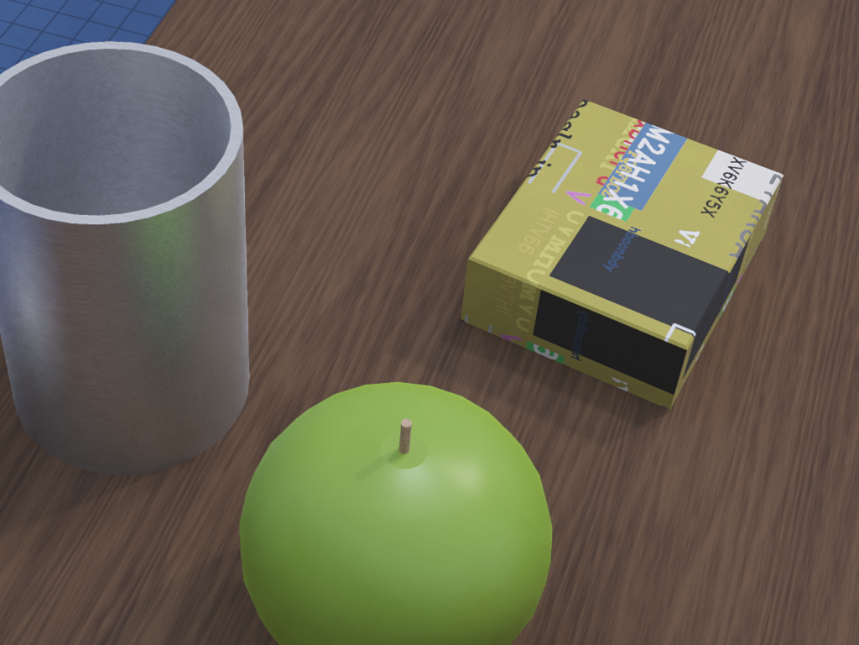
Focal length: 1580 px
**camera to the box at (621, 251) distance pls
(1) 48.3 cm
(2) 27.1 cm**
1

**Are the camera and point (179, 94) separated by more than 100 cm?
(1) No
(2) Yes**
1

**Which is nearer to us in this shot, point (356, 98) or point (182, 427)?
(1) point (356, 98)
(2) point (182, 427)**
2

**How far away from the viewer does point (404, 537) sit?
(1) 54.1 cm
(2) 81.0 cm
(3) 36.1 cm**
3

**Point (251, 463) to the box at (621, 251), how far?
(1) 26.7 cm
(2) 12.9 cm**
2

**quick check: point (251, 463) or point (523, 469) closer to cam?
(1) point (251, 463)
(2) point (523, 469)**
2

